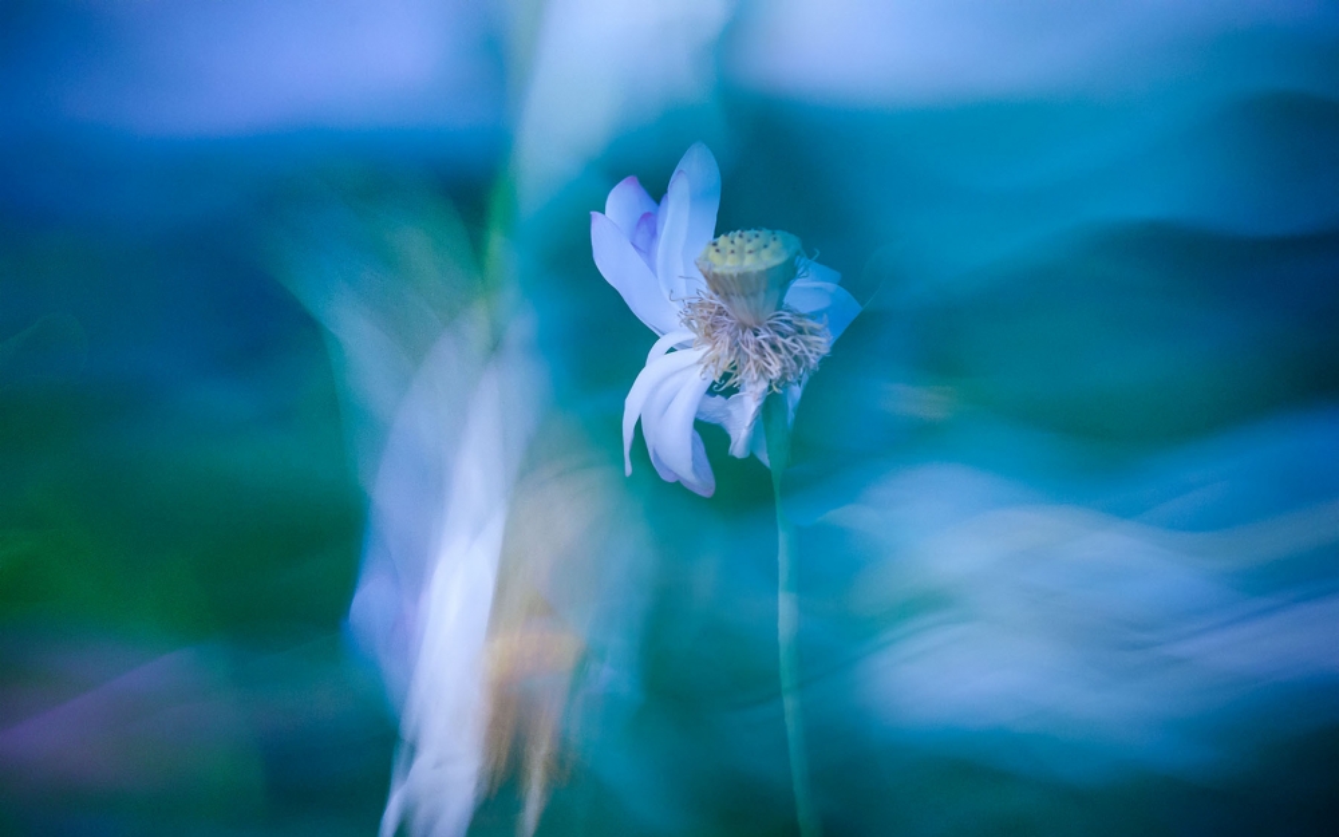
Straight-line distance, the yellow-green seed pod located at column 750, row 271 to the stamen cluster located at column 755, row 344: 1 inch.
The yellow-green seed pod is at a depth of 14 inches.
